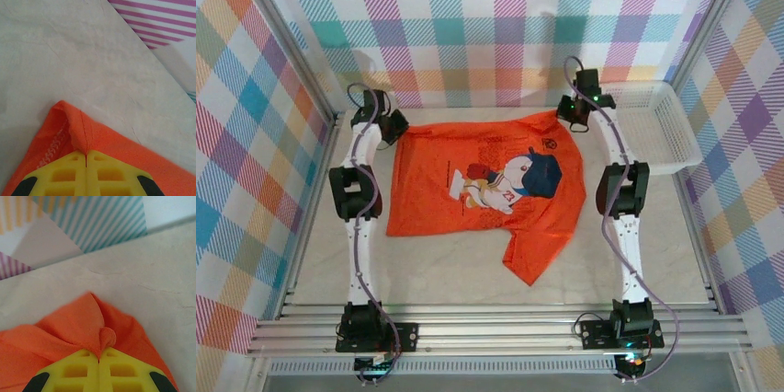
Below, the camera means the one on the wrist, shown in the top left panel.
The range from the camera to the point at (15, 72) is 0.090 m.
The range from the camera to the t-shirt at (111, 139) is 0.133 m.
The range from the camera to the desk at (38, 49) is 0.099 m.
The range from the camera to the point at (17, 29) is 0.091 m.
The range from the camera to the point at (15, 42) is 0.090 m.
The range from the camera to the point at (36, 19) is 0.098 m.
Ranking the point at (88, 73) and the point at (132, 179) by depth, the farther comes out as the point at (88, 73).
